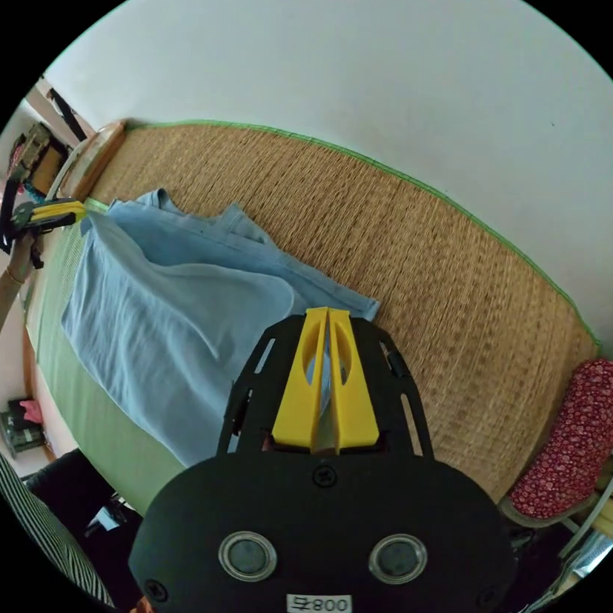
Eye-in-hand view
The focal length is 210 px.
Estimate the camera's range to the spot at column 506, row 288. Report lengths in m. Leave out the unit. 0.23
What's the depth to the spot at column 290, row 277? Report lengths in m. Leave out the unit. 0.27
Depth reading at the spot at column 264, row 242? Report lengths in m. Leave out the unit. 0.28
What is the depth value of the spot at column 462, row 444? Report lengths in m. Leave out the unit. 0.22
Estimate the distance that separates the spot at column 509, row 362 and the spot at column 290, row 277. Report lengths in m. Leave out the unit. 0.36
